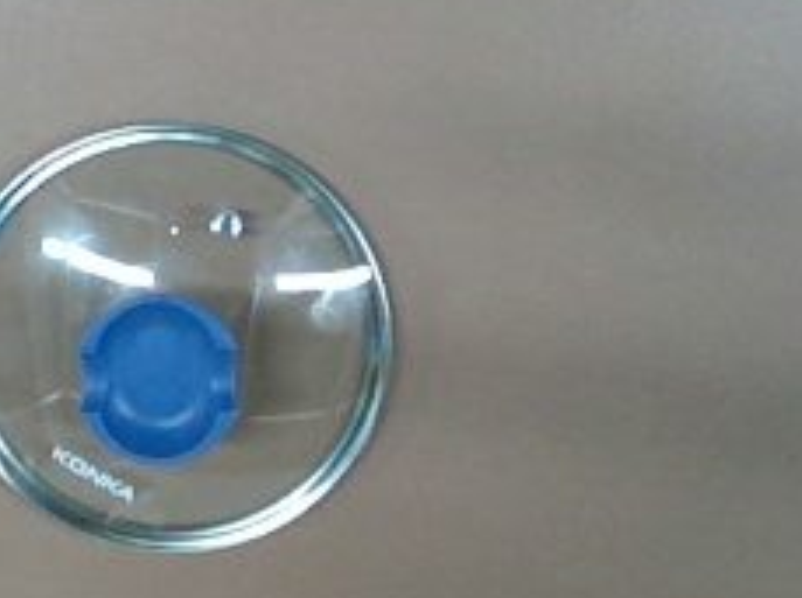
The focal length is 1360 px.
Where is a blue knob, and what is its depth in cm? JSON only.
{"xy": [155, 354], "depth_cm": 47.8}
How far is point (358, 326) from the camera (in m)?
0.530
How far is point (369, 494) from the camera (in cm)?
54.5
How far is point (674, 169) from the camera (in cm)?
51.7
